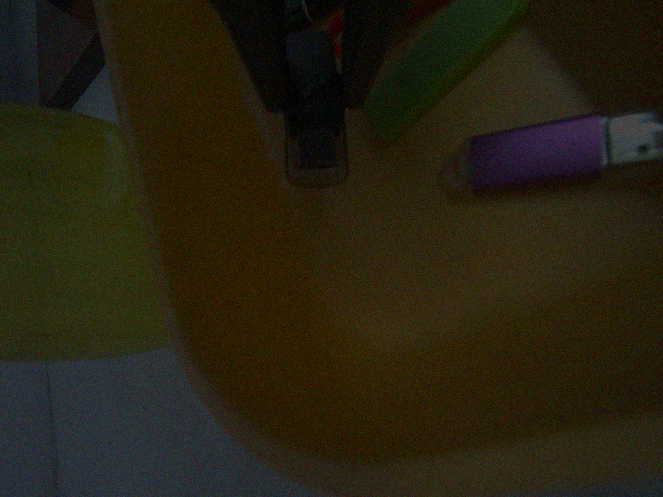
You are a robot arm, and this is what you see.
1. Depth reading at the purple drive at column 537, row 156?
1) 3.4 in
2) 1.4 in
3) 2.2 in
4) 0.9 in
1
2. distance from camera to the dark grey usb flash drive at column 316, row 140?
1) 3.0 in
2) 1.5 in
1
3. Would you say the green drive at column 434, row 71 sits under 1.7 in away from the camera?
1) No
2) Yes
1
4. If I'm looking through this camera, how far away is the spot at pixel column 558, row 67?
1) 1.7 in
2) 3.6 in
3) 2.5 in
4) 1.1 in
2
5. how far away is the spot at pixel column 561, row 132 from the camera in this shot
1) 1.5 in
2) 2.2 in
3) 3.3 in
3
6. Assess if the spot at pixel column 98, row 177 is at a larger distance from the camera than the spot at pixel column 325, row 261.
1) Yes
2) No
2
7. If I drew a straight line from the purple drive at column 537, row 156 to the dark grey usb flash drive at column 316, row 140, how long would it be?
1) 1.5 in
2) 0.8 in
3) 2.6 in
3
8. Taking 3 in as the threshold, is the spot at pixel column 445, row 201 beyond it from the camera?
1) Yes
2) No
1
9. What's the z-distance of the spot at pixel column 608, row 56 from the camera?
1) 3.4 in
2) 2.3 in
1
